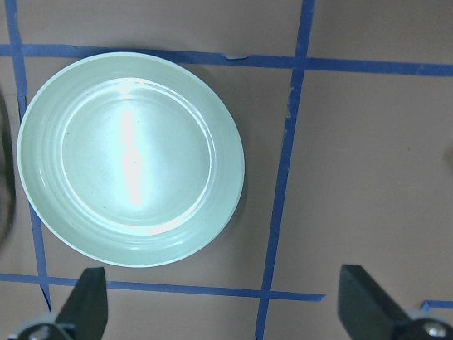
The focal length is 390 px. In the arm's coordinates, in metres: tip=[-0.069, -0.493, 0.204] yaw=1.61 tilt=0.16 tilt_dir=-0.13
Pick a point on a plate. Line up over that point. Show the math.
Plate: pixel (131, 159)
Where the gripper would land: (217, 147)
Gap right in the picture: about -0.078 m
Gap up in the picture: about -0.013 m
Picture right, in the arm's axes = (cos(yaw), sin(yaw)) = (cos(1.61), sin(1.61)) = (-0.039, 0.999)
Picture up, in the arm's axes = (-sin(yaw), cos(yaw)) = (-0.999, -0.039)
Move = gap right * picture right + gap up * picture up = -0.078 * (-0.039, 0.999) + (-0.013) * (-0.999, -0.039) = (0.016, -0.077) m
Goal = tip + move = (-0.069, -0.493) + (0.016, -0.077) = (-0.053, -0.570) m
Length of the move = sqrt(0.016^2 + (-0.077)^2) = 0.079 m
Lined up before the move (within 0.02 m)? 0.079 >= 0.02, so no
